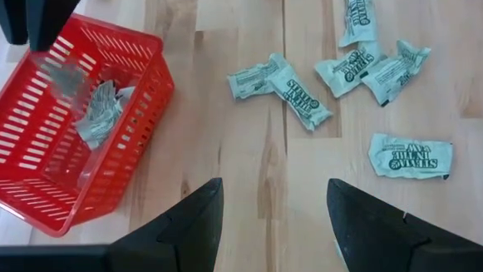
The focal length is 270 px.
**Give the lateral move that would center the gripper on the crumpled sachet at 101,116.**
142mm left

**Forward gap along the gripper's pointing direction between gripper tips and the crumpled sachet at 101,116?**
130mm

